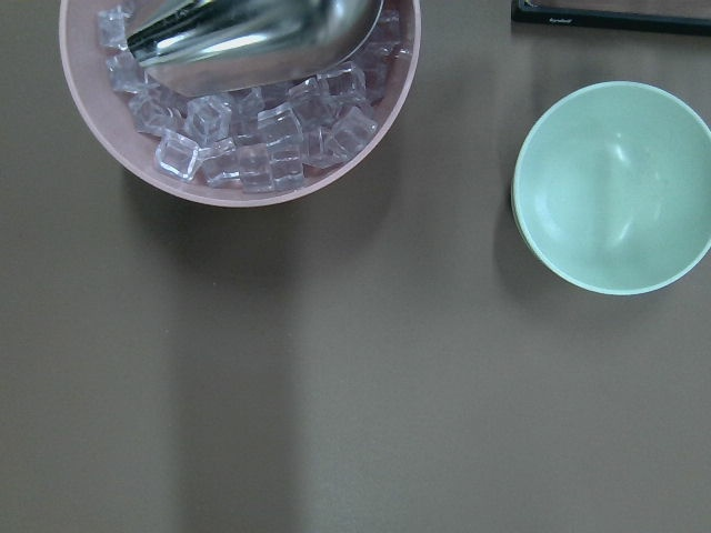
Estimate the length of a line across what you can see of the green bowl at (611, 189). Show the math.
Actual span ≈ 13.6 cm
Edges: (611, 82), (611, 293)
Span in pixels = 293 − 82 = 211 px
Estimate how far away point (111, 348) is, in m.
0.382
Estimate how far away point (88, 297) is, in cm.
38.2
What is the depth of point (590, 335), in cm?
38.4
